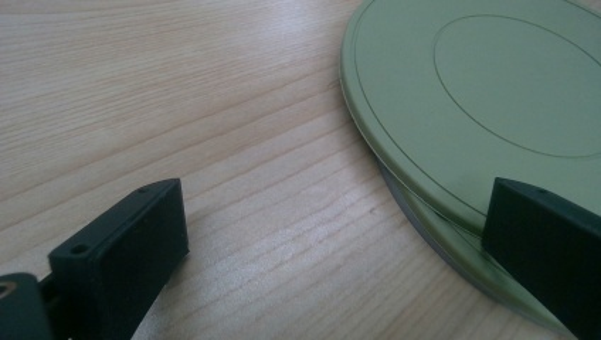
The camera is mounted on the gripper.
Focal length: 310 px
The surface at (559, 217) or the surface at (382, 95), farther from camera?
The surface at (382, 95) sits farther back.
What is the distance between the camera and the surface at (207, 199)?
I'd say 108 millimeters.
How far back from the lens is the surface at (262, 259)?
100 millimeters or so.
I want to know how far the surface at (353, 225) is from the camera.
Roughly 109 millimeters.
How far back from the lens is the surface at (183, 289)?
Around 93 millimeters.
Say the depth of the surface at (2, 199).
The camera is 101 millimeters from the surface at (2, 199).
